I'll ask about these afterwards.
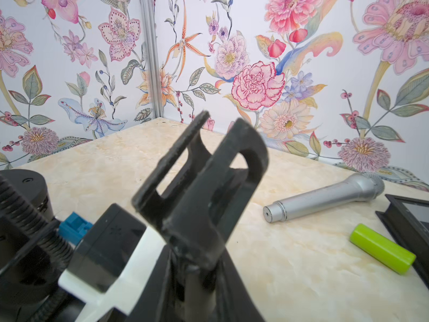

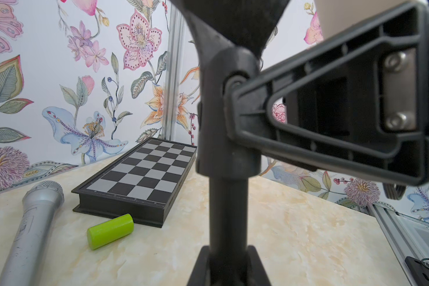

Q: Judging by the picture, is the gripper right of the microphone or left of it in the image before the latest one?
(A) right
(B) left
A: B
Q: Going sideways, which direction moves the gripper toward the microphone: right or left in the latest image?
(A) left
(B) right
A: A
